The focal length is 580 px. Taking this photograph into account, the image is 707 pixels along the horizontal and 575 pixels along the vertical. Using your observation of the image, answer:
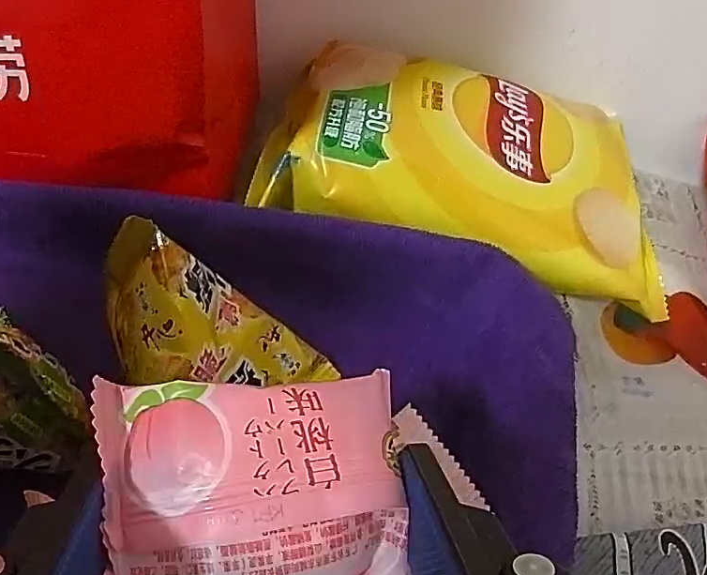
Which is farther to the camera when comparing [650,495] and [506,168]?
[506,168]

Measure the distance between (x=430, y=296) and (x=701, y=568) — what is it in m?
0.148

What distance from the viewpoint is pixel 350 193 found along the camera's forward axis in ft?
0.714

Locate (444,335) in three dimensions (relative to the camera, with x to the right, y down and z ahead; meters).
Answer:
(0.032, 0.016, 0.201)

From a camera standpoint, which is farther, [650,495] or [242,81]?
[242,81]

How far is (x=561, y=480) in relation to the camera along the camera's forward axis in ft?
0.518

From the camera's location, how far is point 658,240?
289 millimetres

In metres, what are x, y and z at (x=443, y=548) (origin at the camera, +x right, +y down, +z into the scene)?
(0.015, 0.041, 0.084)

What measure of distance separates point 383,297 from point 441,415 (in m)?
0.047

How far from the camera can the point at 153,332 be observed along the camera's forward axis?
0.504 ft

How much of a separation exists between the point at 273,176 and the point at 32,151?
0.311ft

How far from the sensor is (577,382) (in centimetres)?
22.1

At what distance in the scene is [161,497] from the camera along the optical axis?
0.093 meters

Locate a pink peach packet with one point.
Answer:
(250, 494)

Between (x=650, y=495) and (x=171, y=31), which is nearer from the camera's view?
(x=171, y=31)

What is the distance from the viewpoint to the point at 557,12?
25.5 cm

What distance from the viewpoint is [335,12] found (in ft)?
0.861

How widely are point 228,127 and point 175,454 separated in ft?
0.511
